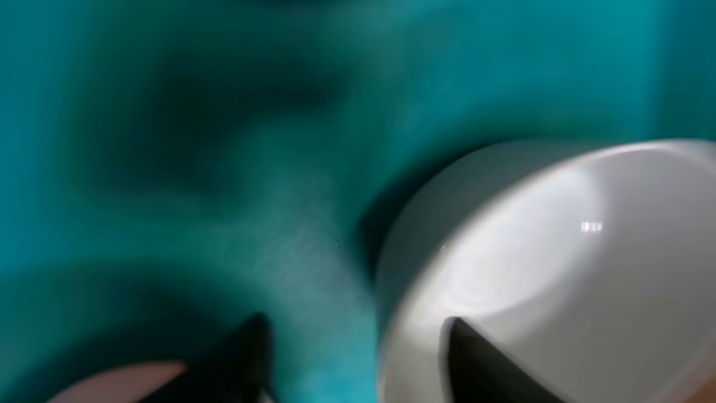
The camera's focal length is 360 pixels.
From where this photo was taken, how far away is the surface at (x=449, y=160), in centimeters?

Roughly 13.3 centimeters.

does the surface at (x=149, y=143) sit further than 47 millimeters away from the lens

Yes.

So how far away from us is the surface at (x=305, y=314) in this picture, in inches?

Roughly 5.8 inches.

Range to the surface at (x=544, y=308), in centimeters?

Roughly 16.1 centimeters.

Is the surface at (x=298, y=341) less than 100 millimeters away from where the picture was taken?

No.

